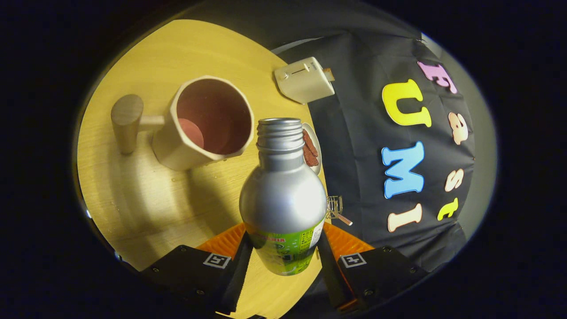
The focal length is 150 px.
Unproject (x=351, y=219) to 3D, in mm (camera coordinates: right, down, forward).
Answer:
(390, 375, 761)

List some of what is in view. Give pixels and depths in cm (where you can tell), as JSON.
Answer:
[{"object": "cream toaster", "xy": [304, 79], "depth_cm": 43.1}, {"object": "silver metal bottle", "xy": [283, 195], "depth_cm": 8.0}, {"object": "cup", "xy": [208, 122]}, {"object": "little wire rack", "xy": [335, 207]}, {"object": "round wooden handle", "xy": [127, 122]}, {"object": "wooden table", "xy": [146, 208]}]

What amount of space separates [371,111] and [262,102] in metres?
0.586

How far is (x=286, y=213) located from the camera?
7.9cm

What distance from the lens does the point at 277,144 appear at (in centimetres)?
7.9

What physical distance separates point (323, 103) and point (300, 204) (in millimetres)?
791

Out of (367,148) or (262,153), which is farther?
(367,148)

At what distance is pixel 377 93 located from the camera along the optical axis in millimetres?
589

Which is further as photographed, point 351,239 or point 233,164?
point 233,164

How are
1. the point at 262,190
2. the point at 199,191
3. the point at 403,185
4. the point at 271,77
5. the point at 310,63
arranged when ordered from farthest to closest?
the point at 403,185, the point at 271,77, the point at 310,63, the point at 199,191, the point at 262,190

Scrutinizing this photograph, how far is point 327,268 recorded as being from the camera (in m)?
0.076

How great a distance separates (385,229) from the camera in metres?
0.666

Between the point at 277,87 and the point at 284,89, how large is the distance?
0.040 meters

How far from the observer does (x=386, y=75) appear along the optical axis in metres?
0.522

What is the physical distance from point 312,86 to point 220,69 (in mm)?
328

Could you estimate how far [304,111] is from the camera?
649 millimetres

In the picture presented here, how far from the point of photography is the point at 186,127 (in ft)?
0.560

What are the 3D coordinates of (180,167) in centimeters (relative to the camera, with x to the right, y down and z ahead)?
(-13.7, 0.3, 15.2)
